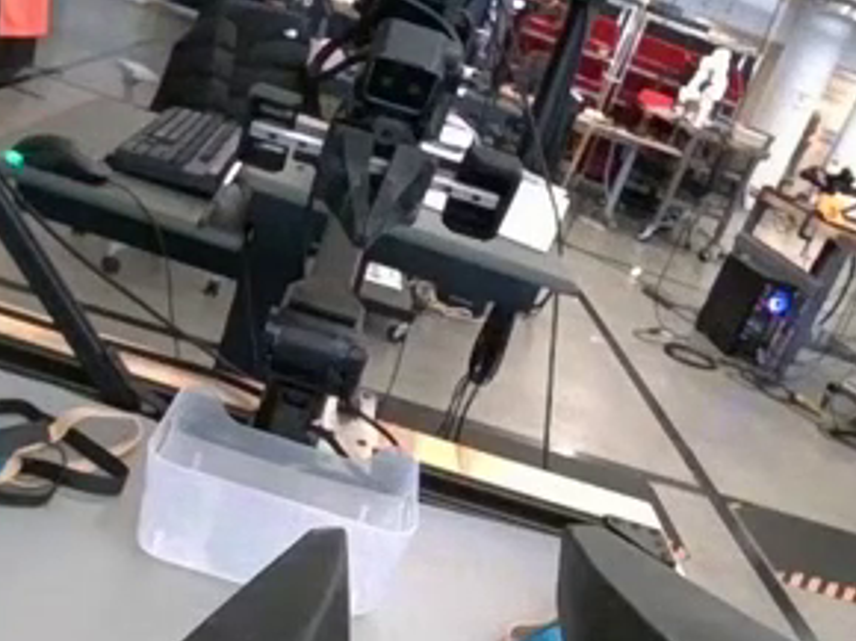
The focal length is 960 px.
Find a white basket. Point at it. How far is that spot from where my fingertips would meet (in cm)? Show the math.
Where the fingertips would meet: at (464, 572), depth ~ 10.9 cm
White basket: at (219, 512), depth ~ 66.4 cm
Forward = object depth - fingertip depth = 66.4 - 10.9 = 55.5 cm
Right of the fingertips ~ -11.5 cm
Down from the fingertips ~ 5.3 cm
Straight-line distance = sqrt(forward**2 + right**2 + down**2) = sqrt(55.5**2 + (-11.5)**2 + 5.3**2) = 56.9 cm
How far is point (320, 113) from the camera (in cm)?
68.7
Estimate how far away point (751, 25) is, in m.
5.062
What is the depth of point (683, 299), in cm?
518.4
